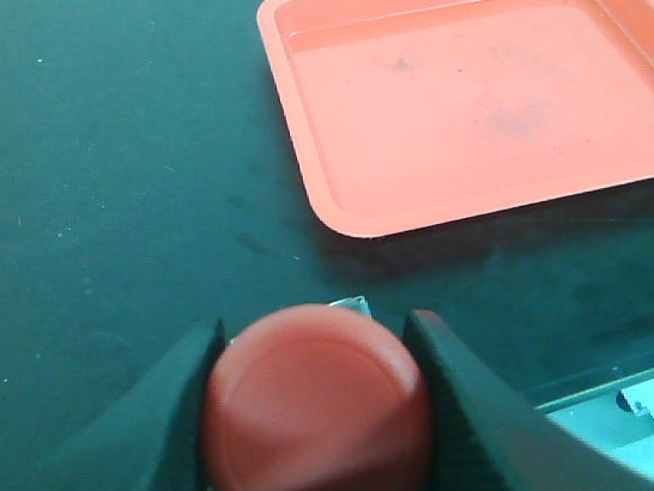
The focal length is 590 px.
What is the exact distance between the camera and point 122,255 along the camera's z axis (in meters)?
0.40

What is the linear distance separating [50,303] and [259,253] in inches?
5.33

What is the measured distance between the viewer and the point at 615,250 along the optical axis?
0.40m

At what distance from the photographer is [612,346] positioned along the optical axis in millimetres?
362

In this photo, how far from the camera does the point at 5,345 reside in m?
0.36

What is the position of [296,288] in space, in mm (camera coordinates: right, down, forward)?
(-20, 27, 383)

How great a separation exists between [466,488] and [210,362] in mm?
50

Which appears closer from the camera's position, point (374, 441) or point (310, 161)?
point (374, 441)

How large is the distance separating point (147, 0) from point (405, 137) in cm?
29.1

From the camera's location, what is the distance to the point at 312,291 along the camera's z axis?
0.38 meters

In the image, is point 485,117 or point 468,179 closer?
point 468,179

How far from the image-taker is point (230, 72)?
0.49m

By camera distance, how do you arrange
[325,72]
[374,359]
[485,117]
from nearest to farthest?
[374,359] < [485,117] < [325,72]

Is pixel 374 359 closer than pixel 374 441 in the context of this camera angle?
No

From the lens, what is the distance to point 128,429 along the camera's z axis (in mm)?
79

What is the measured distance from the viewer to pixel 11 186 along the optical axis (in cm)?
42.9

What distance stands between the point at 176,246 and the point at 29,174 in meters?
0.13

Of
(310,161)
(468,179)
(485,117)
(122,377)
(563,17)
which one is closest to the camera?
(122,377)

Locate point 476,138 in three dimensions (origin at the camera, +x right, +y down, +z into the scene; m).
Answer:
(0.113, -0.081, 0.446)

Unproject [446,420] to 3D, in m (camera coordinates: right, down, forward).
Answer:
(0.018, 0.026, 0.090)

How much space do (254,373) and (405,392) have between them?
24 mm

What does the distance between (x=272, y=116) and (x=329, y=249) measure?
0.429 ft

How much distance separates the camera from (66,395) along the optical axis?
349 millimetres
